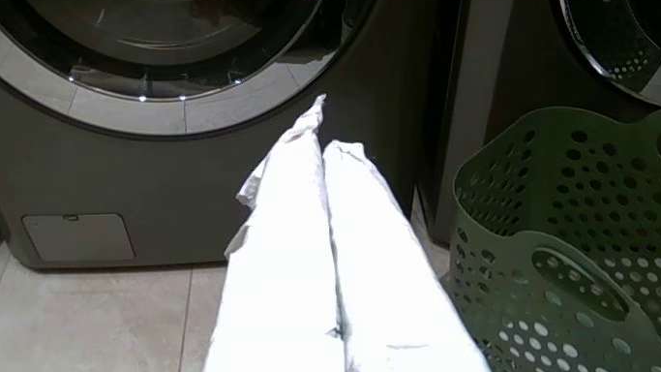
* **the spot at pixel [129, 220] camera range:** 38.2 in.
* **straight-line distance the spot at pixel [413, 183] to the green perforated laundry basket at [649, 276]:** 13.7 in.
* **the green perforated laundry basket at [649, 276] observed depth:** 35.7 in.
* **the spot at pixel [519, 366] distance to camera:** 32.0 in.
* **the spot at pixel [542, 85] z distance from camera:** 33.8 in.
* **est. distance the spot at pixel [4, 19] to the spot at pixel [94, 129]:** 7.2 in.
